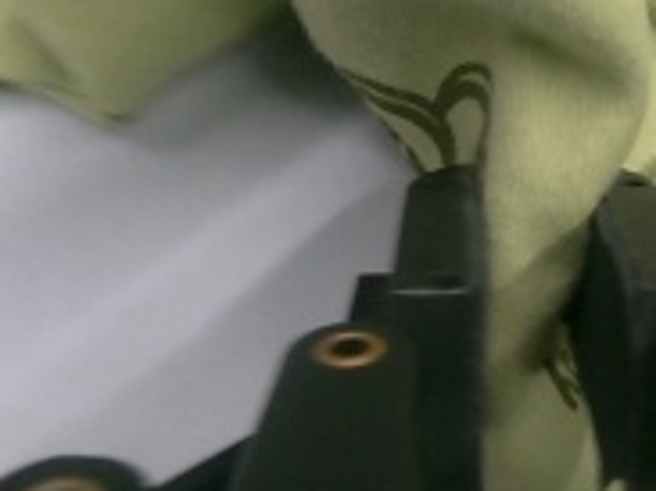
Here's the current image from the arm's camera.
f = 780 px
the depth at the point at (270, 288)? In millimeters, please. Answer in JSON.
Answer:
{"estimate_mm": 108}
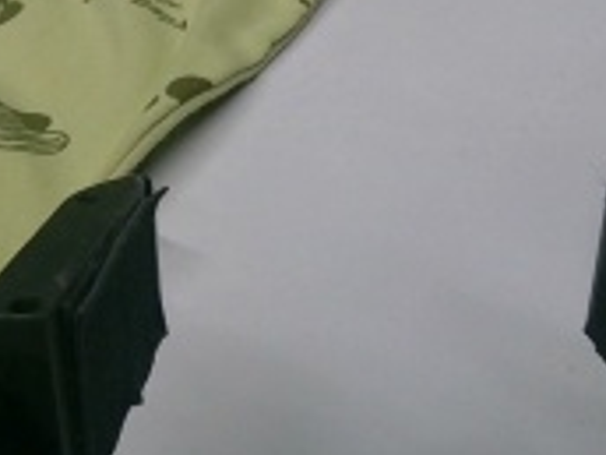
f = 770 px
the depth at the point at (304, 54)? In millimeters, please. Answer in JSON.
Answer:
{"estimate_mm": 236}
